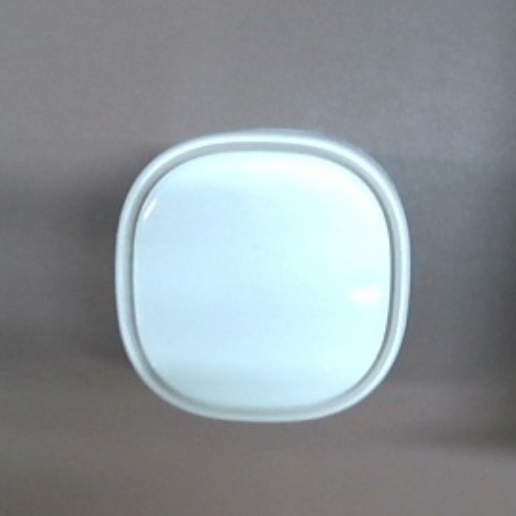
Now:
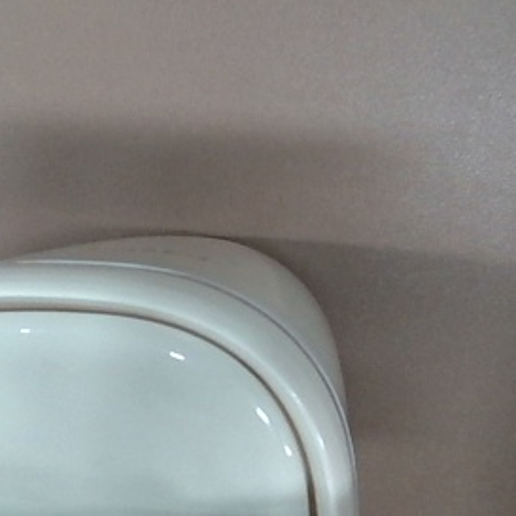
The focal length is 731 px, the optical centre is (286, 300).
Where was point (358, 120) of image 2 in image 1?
[379, 71]
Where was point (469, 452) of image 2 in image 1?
[453, 282]
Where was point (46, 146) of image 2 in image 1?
[181, 91]
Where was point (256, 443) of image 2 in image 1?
[367, 205]
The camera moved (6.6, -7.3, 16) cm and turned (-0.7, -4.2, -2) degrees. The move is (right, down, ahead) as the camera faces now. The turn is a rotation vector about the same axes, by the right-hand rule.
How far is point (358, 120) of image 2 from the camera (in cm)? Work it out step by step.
Same point in image 1: (379, 71)
Lens distortion: small
Corrected for the turn = (379, 71) rotated by (0.7, 4.2, 2) degrees = (443, 63)
Parallax in x = 443 - 358 = 85 px
Pixels from centre = 443 - 286 = 157 px
Depth = (focal length × move right - pixels from centre × move ahead) / parallax = (731 × 6.6 - 157 × 16) / 85 = (4824.6 - 2512) / 85 = 2312.6 / 85 = 27.2 cm
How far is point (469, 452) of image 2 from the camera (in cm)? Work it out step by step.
Same point in image 1: (453, 282)
Lens distortion: small
Corrected for the turn = (453, 282) rotated by (0.7, 4.2, 2) degrees = (511, 280)
Parallax in y = 280 - 452 = -172 px
Pixels from centre = 280 - 300 = -20 px
Depth = (focal length × move down - pixels from centre × move ahead) / parallax = (731 × (-7.3) - (-20) × 16) / (-172) = (-5336.3 - (-320)) / (-172) = -5016.3 / (-172) = 29.2 cm
